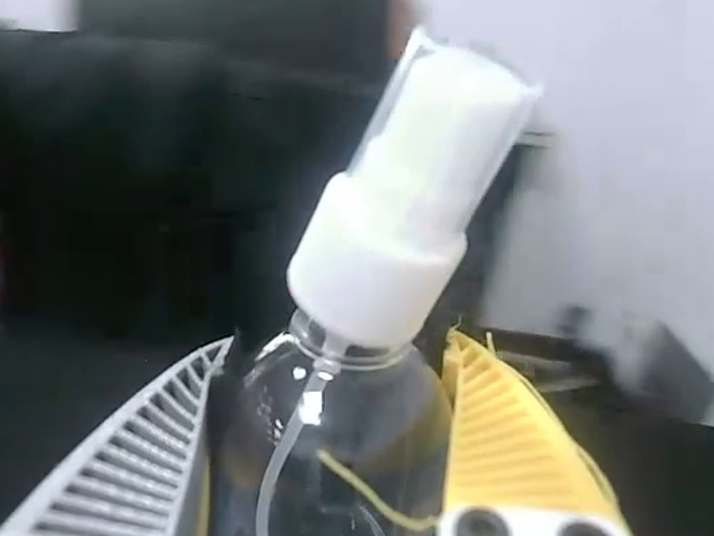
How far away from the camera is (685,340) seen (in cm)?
138.9

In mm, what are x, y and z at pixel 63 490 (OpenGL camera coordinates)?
(-39, -30, -82)

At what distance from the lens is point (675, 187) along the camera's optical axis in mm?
1429

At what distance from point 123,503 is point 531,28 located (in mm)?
1679

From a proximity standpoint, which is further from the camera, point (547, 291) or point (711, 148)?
point (547, 291)

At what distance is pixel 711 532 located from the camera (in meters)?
0.375

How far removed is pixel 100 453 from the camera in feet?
0.295

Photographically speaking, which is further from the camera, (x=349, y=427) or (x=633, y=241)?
(x=633, y=241)

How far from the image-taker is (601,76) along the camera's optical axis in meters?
1.513

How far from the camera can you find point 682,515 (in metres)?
0.385

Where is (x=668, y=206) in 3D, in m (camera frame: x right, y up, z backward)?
(0.716, 0.142, -1.450)

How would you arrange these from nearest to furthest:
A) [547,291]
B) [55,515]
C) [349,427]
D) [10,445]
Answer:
[55,515], [349,427], [10,445], [547,291]

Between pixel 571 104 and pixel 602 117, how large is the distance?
0.084m

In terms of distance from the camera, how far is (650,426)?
45.9 cm

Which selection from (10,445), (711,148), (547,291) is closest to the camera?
(10,445)

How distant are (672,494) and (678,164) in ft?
3.949

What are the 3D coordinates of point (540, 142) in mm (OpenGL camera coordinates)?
(485, 334, -1639)

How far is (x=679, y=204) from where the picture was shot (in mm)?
1418

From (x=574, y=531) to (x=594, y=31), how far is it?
163.0 centimetres

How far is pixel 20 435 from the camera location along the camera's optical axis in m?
0.354

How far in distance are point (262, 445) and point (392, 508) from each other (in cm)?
2.4

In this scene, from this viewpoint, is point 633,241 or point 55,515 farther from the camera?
point 633,241

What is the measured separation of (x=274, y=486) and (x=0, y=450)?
31.0 cm
